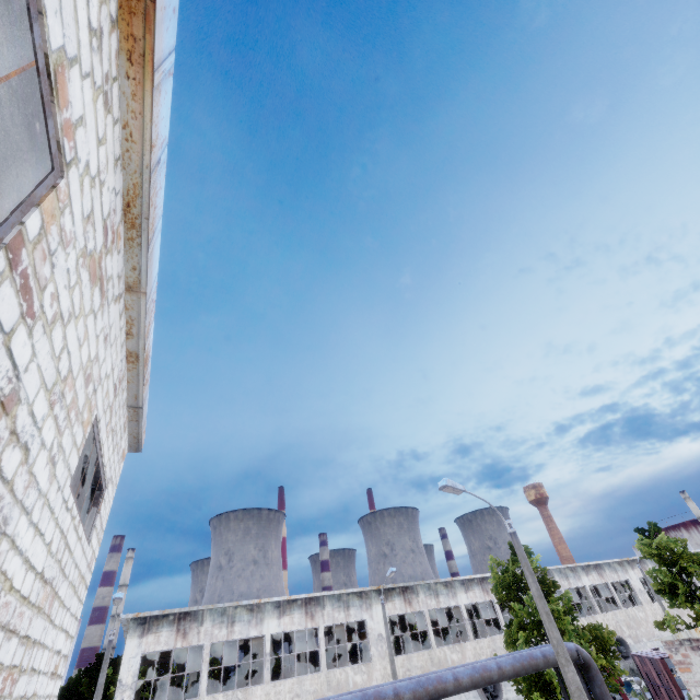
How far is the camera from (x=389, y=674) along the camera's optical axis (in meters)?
26.6

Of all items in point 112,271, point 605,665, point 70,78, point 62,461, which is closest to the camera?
point 70,78

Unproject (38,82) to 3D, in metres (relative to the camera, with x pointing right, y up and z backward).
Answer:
(-1.98, 1.70, -2.22)

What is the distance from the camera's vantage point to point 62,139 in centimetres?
258

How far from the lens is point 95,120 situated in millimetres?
3109

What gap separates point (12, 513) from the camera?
114 inches

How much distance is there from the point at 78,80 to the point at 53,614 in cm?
628

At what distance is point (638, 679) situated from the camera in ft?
53.8

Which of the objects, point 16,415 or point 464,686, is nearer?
point 16,415

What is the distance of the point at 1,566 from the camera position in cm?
288

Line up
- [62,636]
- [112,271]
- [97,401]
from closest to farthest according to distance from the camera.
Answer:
[112,271], [97,401], [62,636]

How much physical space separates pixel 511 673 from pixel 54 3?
702 inches

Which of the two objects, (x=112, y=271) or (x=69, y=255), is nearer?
(x=69, y=255)

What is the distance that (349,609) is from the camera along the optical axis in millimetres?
28297

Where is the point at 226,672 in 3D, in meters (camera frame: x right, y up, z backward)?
(-14.35, -37.56, -40.81)

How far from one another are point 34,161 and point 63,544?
4.68 metres

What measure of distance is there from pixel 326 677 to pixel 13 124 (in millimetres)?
33640

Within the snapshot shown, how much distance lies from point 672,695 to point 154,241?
121 feet

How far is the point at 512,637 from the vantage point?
15828 mm

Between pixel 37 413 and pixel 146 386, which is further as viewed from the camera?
pixel 146 386

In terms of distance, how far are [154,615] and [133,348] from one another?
2618 cm

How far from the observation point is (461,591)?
108 feet

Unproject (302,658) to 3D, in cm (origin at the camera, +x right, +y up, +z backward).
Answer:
(-372, -2417, -2738)
